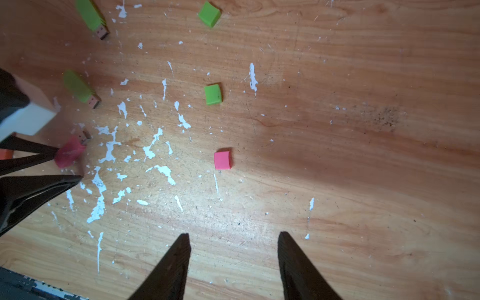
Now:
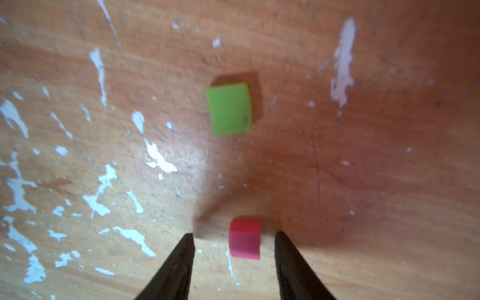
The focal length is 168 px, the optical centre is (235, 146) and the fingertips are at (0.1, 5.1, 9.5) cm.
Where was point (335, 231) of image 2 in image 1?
[266, 152]
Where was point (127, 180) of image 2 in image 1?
[167, 135]
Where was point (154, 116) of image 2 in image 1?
[183, 102]
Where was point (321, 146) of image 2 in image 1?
[251, 108]
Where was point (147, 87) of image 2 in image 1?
[182, 91]
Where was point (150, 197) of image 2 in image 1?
[177, 143]
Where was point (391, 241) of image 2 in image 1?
[295, 155]
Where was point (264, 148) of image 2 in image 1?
[228, 111]
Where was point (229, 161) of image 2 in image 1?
[214, 119]
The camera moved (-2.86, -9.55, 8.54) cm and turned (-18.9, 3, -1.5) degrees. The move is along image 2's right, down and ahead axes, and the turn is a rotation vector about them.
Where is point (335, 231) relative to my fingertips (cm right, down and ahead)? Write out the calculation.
Match in image 1: (266, 152)
Lens distortion: small
Without the rotation = (266, 152) rotated by (18.9, -3, 1.5) degrees = (259, 96)
Shift in y = 96 - 231 = -135 px
Pixels from centre = 96 - 146 = -50 px
Depth = (focal length · move down - pixels from centre · move ahead) / shift = (168 · (-9.55) - (-50) · 8.54) / (-135) = (-1604.4 - (-427)) / (-135) = -1177.4 / (-135) = 8.7 cm
Right of the camera ≈ 5.2 cm
Down from the camera ≈ 4.1 cm
Offset = (right, down, depth) - fingertips = (5.2, 4.1, 8.7) - (0.1, 5.1, 9.5) = (5.1, -1.0, -0.8) cm
If I closed now, would that point be between the fingertips? no
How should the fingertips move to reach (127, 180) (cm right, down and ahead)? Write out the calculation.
Match in image 1: (167, 135)
Lens distortion: small
Without the rotation = (167, 135) rotated by (18.9, -3, 1.5) degrees = (151, 73)
Shift in y = 73 - 180 = -107 px
Pixels from centre = 73 - 146 = -73 px
Depth = (focal length · move down - pixels from centre · move ahead) / shift = (168 · (-9.55) - (-73) · 8.54) / (-107) = (-1604.4 - (-623.42)) / (-107) = -980.98 / (-107) = 9.2 cm
Right of the camera ≈ -5.8 cm
Down from the camera ≈ 1.7 cm
Offset = (right, down, depth) - fingertips = (-5.8, 1.7, 9.2) - (0.1, 5.1, 9.5) = (-5.9, -3.4, -0.3) cm
If I closed now, would that point be between the fingertips? no
